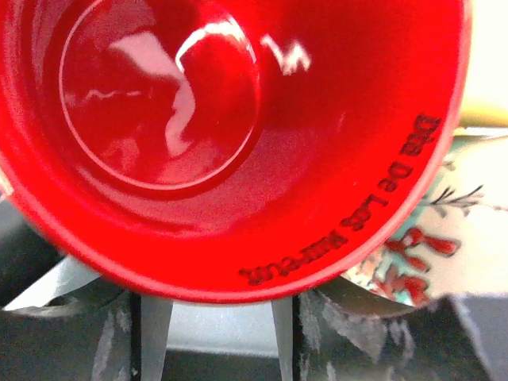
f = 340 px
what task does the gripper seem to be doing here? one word grasping
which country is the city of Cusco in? Peru
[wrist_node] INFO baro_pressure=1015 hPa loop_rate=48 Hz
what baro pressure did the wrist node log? The wrist node logged a baro pressure of 1015 hPa.
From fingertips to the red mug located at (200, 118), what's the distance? The separation between the fingertips and the red mug located at (200, 118) measures 2 inches.
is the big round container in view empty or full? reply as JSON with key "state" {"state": "empty"}
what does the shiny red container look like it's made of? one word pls ceramic
